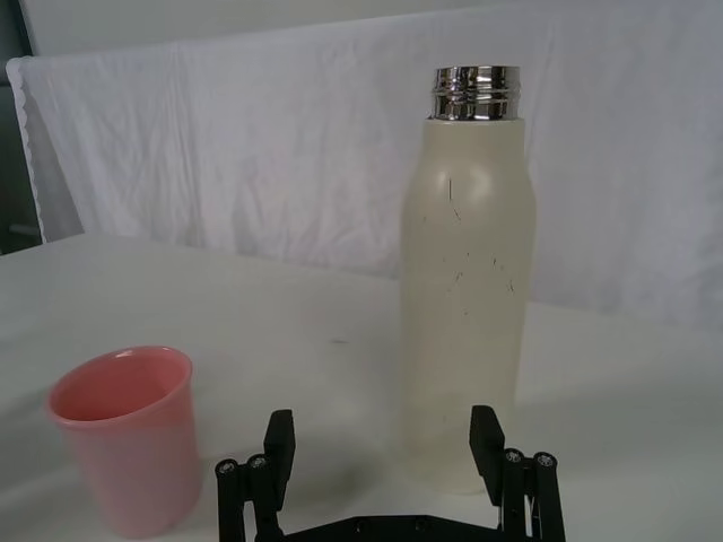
The longest side of the pink cup at [154, 460] is approximately 3.9 inches.
Measured from the camera, the pink cup at [154, 460] is 8.5 inches away.
